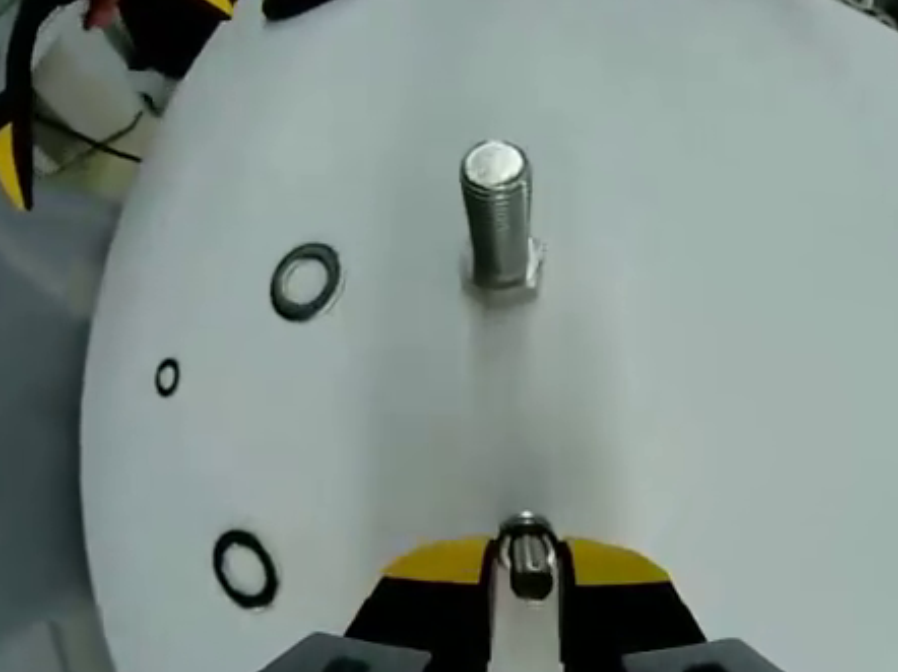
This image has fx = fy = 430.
On screen, must the tiny steel washer move down or up to reach the large silver hex-headed bolt? Return JSON. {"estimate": "up"}
Does the large silver hex-headed bolt appear to the left or to the right of the tiny steel washer in the frame? Return JSON. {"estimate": "right"}
Does the large silver hex-headed bolt have a width below 1.7 inches? Return JSON. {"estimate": true}
